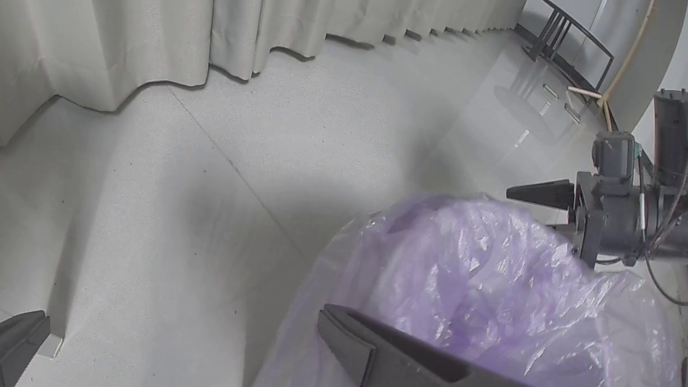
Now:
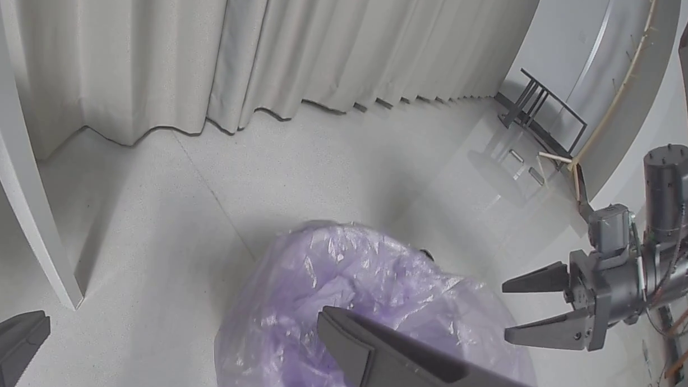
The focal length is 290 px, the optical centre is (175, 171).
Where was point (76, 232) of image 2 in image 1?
[48, 243]
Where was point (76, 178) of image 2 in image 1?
[47, 165]
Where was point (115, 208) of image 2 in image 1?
[99, 200]
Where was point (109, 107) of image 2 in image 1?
[77, 66]
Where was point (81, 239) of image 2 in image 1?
[56, 251]
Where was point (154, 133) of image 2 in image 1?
[144, 92]
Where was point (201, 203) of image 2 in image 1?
[215, 179]
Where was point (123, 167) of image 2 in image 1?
[107, 141]
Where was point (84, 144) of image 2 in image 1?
[57, 119]
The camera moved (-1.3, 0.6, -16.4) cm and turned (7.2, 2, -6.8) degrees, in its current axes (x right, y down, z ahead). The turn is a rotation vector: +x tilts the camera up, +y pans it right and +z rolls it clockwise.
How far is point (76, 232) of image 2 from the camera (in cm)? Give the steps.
Same point in image 1: (48, 243)
Lens distortion: too large to triangulate
Depth ≈ 51.2 cm
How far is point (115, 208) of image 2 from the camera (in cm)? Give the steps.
Same point in image 1: (99, 200)
Lens distortion: small
Corrected for the turn = (99, 200) rotated by (-7.2, -2, 6.8) degrees = (81, 228)
Parallax in x = 81 - 115 = -34 px
Pixels from centre = 81 - 175 = -94 px
Depth = (focal length × move right - pixels from centre × move ahead) / parallax = (290 × (-1.3) - (-94) × (-16.4)) / (-34) = (-377 - 1541.6) / (-34) = -1918.6 / (-34) = 56.4 cm
